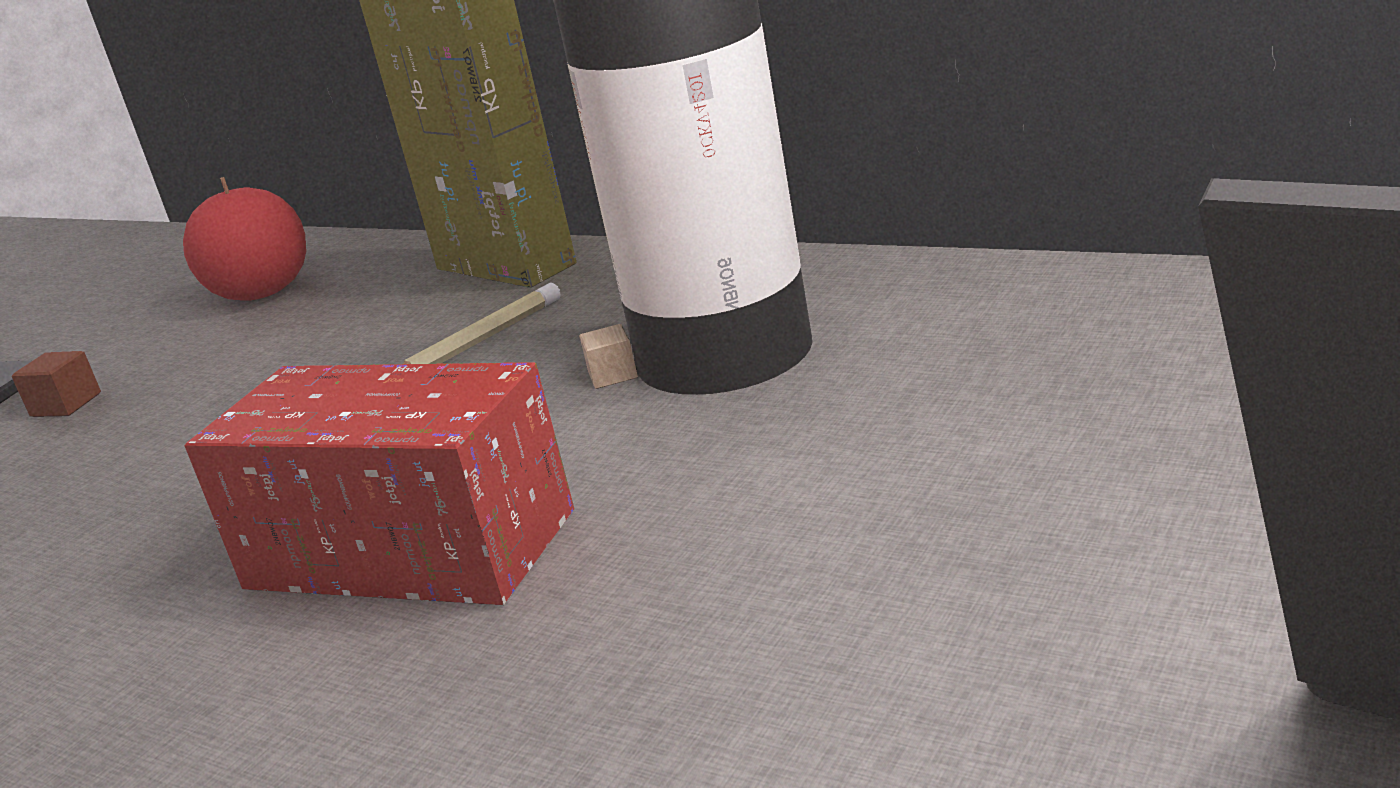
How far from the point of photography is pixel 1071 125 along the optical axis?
2.865 feet

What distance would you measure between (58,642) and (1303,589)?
1.502 feet

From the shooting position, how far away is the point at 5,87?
358.1cm

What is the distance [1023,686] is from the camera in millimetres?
417

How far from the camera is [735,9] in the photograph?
57.1 cm

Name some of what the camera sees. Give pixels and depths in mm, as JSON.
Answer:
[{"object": "block", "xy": [608, 356], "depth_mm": 656}, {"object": "pencil", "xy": [487, 326], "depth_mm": 741}]

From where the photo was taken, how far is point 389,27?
0.78 meters

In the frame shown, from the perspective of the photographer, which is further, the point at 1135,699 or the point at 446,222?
the point at 446,222

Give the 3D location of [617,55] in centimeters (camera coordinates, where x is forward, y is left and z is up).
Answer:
(56.8, 3.4, 14.1)

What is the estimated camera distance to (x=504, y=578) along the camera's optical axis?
508 mm

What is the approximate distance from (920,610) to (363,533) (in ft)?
0.69

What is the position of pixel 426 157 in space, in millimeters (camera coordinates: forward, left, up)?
(813, 164, 141)

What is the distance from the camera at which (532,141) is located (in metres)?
0.78

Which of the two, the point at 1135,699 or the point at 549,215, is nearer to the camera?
the point at 1135,699

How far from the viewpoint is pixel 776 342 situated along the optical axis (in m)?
0.63

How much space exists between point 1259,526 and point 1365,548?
0.15m

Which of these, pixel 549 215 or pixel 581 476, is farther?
pixel 549 215

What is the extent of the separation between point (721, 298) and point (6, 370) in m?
0.47
